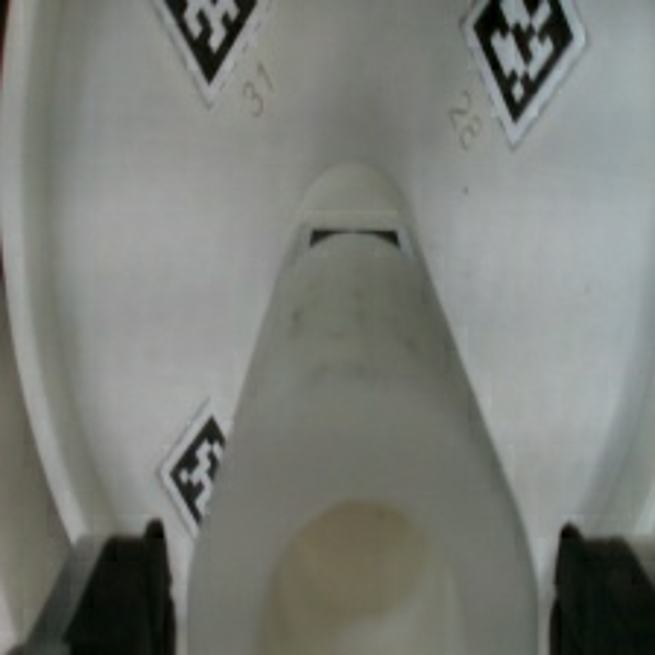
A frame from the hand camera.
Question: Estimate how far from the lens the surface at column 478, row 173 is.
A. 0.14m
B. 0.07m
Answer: A

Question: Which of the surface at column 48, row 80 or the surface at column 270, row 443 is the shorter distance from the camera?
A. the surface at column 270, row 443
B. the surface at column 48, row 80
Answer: A

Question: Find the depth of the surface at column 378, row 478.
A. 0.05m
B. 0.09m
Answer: A

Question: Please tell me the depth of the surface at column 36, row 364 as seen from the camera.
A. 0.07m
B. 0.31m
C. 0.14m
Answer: C

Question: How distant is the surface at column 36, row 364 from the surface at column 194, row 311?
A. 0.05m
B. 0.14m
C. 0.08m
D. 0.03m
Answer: A

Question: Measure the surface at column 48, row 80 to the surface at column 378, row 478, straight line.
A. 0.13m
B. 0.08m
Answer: A

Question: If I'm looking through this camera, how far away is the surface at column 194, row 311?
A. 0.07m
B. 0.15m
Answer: B

